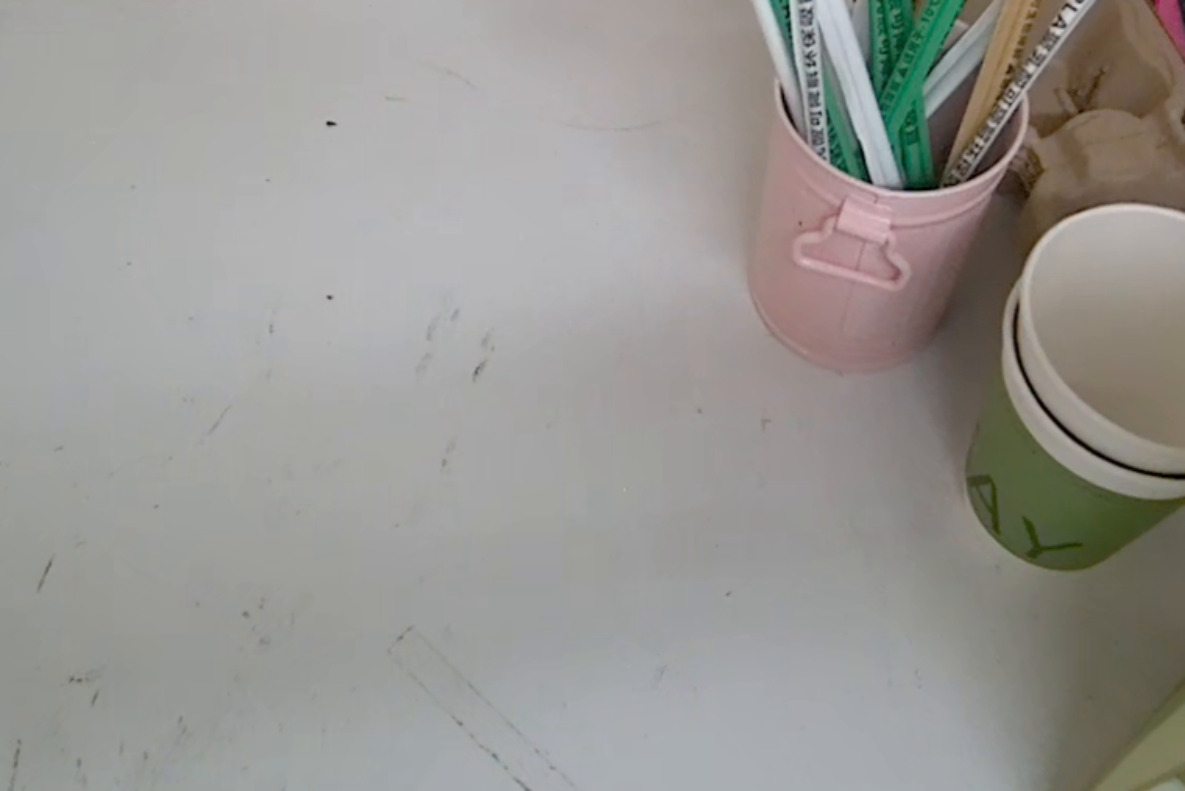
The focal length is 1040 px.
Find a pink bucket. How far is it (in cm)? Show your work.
Location: (855, 259)
Endpoints: (760, 213), (969, 244)
Size in the image = √((969 - 760)² + (244 - 213)²) = 211 px
Physical size ≈ 8.2 cm
Distance = focal length × physical size / size in the image = 1040 × 8.2 / 211 = 40.4 cm
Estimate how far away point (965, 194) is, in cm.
37.1
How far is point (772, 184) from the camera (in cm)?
41.1
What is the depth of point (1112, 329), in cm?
33.8
